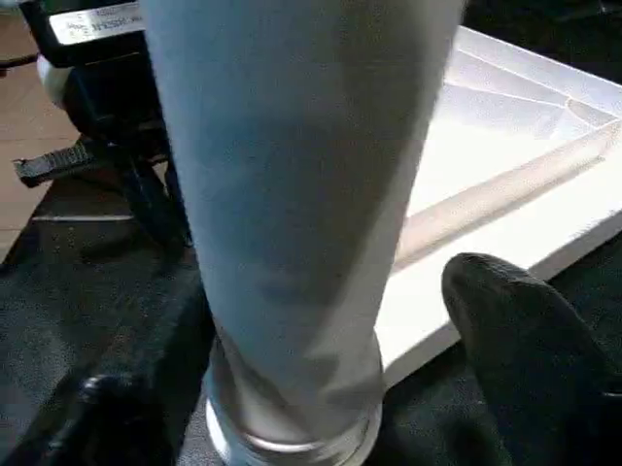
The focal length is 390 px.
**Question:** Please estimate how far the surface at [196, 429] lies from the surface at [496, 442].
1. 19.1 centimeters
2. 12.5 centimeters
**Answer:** 2. 12.5 centimeters

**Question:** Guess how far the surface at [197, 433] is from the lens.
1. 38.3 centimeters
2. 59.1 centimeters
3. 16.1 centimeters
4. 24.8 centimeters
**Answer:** 3. 16.1 centimeters

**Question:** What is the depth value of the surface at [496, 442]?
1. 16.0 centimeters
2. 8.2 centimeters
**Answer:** 1. 16.0 centimeters

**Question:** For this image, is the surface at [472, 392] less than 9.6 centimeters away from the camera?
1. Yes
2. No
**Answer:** 2. No

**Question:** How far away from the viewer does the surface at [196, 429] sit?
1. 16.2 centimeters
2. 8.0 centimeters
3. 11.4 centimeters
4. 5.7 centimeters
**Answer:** 1. 16.2 centimeters

